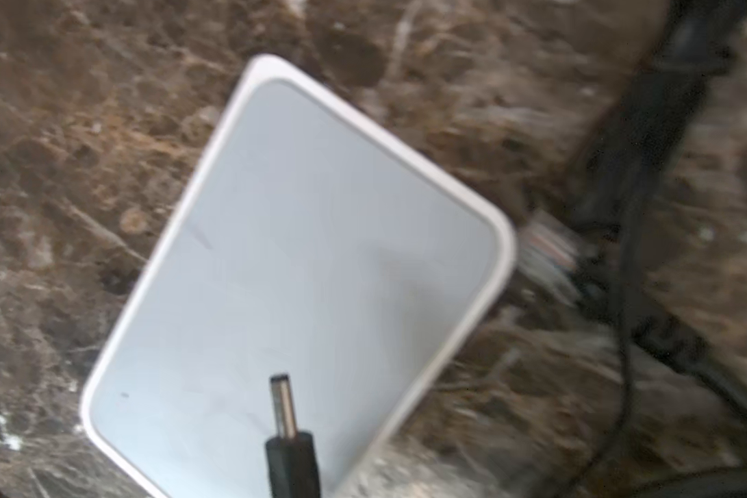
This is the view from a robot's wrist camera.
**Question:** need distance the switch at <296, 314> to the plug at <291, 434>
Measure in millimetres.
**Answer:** around 35 millimetres

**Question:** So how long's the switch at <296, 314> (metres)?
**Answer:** around 0.104 metres

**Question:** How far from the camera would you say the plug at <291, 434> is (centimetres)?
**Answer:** around 7.6 centimetres

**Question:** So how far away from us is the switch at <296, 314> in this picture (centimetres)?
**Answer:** around 10.7 centimetres

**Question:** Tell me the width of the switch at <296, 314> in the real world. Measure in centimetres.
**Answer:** around 7.1 centimetres

